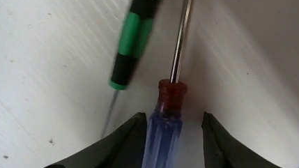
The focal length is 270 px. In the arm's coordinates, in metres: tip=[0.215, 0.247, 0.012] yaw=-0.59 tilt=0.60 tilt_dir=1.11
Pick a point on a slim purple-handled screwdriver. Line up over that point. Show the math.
Slim purple-handled screwdriver: at (161, 152)
Going straight down, the gripper lands at: (174, 120)
Offset right in the picture ≈ -0.006 m
Offset up in the picture ≈ -0.013 m
Picture right, in the arm's axes = (cos(yaw), sin(yaw)) = (cos(-0.59), sin(-0.59)) = (0.831, -0.556)
Picture up, in the arm's axes = (-sin(yaw), cos(yaw)) = (0.556, 0.831)
Move = offset right · picture right + offset up · picture up = -0.006 · (0.831, -0.556) + (-0.013) · (0.556, 0.831) = (-0.012, -0.007) m
New position = tip + move = (0.215, 0.247) + (-0.012, -0.007) = (0.203, 0.240) m
Length of the move = √((-0.012)² + (-0.007)²) = 0.014 m
Lined up already (within 0.02 m)? 0.014 < 0.02, so yes
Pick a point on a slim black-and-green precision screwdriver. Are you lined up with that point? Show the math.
Slim black-and-green precision screwdriver: at (147, 2)
Going straight down, the gripper lands at: (174, 120)
Offset right in the picture ≈ -0.010 m
Offset up in the picture ≈ 0.062 m
Picture right, in the arm's axes = (cos(yaw), sin(yaw)) = (cos(-0.59), sin(-0.59)) = (0.831, -0.556)
Picture up, in the arm's axes = (-sin(yaw), cos(yaw)) = (0.556, 0.831)
Move = offset right · picture right + offset up · picture up = -0.010 · (0.831, -0.556) + 0.062 · (0.556, 0.831) = (0.026, 0.057) m
New position = tip + move = (0.215, 0.247) + (0.026, 0.057) = (0.241, 0.304) m
Length of the move = √(0.026² + 0.057²) = 0.063 m
Lined up (within 0.02 m)? 0.063 ≥ 0.02, so no
